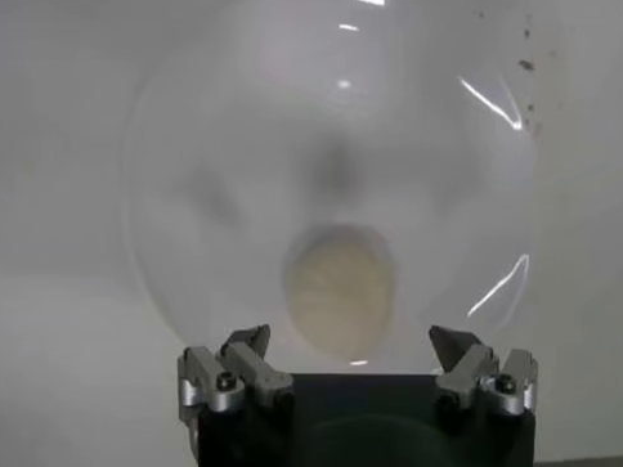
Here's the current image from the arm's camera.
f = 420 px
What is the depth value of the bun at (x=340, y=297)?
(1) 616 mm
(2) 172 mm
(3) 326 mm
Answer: (3)
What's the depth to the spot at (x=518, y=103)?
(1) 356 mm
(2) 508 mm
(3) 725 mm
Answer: (1)
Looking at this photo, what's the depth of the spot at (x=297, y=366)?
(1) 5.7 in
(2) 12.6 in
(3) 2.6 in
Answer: (2)
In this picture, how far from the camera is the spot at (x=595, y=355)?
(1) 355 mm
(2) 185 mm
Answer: (1)
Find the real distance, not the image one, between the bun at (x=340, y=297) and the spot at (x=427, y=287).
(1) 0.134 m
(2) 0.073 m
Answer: (2)
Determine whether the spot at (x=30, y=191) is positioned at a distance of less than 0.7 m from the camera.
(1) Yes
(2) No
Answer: (1)
